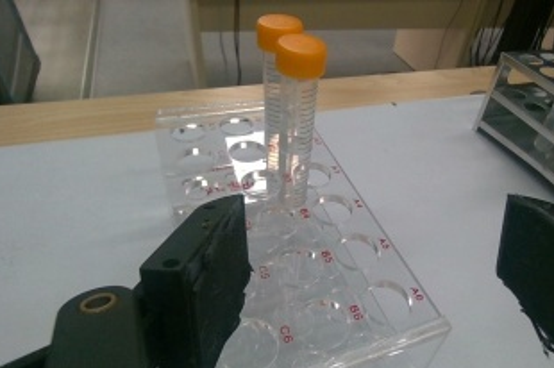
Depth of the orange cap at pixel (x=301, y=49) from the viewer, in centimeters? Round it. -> approximately 15 cm
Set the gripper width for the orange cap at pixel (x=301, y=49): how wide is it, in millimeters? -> approximately 19 mm
